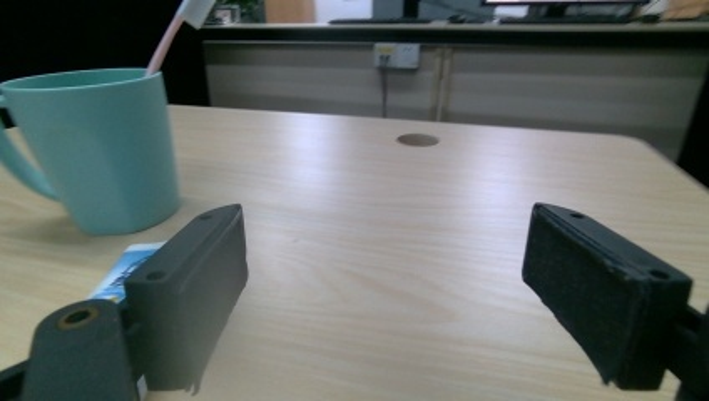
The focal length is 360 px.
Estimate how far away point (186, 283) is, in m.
0.065
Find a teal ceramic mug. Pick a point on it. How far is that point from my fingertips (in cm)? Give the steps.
Where the fingertips would meet: pixel (382, 221), depth ~ 11.2 cm
Teal ceramic mug: pixel (89, 114), depth ~ 20.7 cm
Forward = object depth - fingertip depth = 20.7 - 11.2 = 9.5 cm
Right of the fingertips ~ -16.1 cm
Down from the fingertips ~ -5.6 cm
Straight-line distance = sqrt(forward**2 + right**2 + down**2) = sqrt(9.5**2 + (-16.1)**2 + (-5.6)**2) = 19.5 cm
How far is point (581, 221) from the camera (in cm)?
7.4
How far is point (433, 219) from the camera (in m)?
0.264
